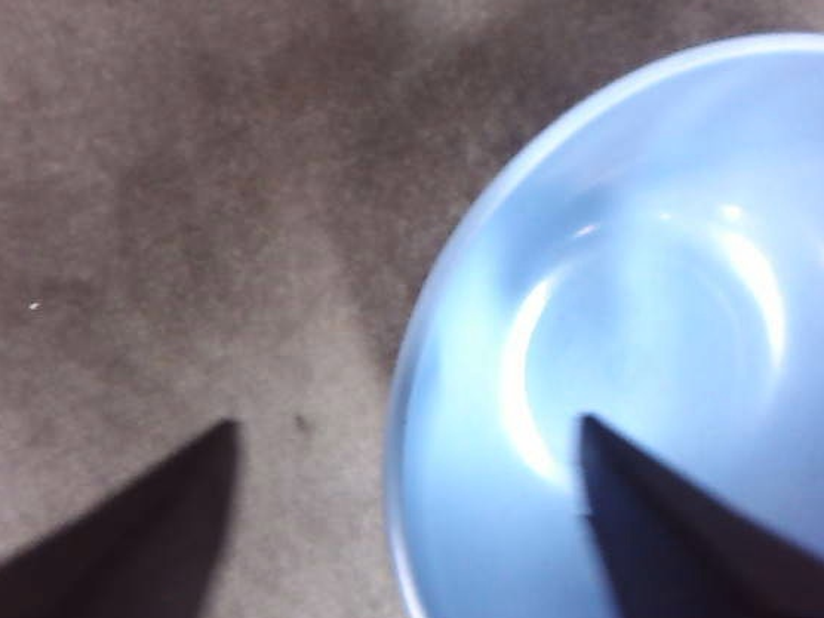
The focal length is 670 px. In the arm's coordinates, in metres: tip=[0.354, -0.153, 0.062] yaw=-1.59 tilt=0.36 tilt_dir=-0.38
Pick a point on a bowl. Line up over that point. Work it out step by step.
Bowl: pixel (666, 331)
Spot straight below the gripper: (415, 435)
Gap right in the picture ≈ 0.063 m
Gap up in the picture ≈ 0.015 m
Picture right, in the arm's axes = (cos(yaw), sin(yaw)) = (cos(-1.59), sin(-1.59)) = (-0.019, -1.000)
Picture up, in the arm's axes = (-sin(yaw), cos(yaw)) = (1.000, -0.019)
Move = gap right × picture right + gap up × picture up = 0.063 × (-0.019, -1.000) + 0.015 × (1.000, -0.019) = (0.014, -0.063) m
Goal = tip + move = (0.354, -0.153) + (0.014, -0.063) = (0.368, -0.216) m
Distance to move = √(0.014² + (-0.063)²) = 0.065 m
Lined up to begin with (within 0.02 m)? 0.065 ≥ 0.02, so no
